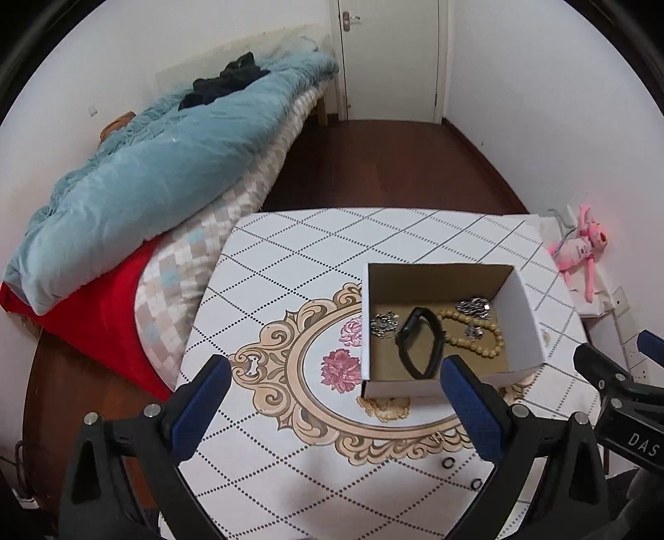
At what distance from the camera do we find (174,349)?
292 millimetres

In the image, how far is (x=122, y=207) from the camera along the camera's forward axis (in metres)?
0.265

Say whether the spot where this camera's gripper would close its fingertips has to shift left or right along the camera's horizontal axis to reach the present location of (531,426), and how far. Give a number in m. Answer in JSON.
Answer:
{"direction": "right", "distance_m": 0.062}

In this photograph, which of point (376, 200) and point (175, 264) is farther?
point (376, 200)

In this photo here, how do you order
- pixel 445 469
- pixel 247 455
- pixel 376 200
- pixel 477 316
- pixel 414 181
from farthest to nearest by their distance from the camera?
1. pixel 414 181
2. pixel 376 200
3. pixel 477 316
4. pixel 247 455
5. pixel 445 469

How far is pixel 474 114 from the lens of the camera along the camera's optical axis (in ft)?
4.120

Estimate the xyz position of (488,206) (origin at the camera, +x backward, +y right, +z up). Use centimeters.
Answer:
(-109.7, 79.4, 38.8)

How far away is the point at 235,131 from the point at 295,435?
20.70 inches

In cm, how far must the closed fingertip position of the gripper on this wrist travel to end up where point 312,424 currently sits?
14.0

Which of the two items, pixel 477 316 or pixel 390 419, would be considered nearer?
pixel 390 419

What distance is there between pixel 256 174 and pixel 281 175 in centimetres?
91.3

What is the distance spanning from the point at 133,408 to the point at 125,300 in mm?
652

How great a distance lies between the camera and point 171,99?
112.2 centimetres

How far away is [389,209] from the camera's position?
0.404 metres

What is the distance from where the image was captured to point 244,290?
32.5 cm

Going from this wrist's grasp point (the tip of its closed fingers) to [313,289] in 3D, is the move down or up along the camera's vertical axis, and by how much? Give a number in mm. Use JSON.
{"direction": "up", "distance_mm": 26}

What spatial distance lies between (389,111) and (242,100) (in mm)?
1783

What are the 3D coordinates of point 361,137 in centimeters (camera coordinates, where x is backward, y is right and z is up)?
(-164.4, 19.9, 105.8)

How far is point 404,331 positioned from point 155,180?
412 mm

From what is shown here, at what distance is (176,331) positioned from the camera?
0.298 metres

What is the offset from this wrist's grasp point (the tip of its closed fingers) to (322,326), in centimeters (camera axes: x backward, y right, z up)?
(-15.6, -1.4, -1.6)

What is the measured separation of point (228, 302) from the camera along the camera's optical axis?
31.5 centimetres

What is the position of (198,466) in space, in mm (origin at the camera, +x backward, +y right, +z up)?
(-188, -145, -196)

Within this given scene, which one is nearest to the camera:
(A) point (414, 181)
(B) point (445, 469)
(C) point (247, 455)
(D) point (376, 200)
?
(B) point (445, 469)

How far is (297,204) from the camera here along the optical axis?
1.163 metres

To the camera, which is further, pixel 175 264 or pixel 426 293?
pixel 175 264

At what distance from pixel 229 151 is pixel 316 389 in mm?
433
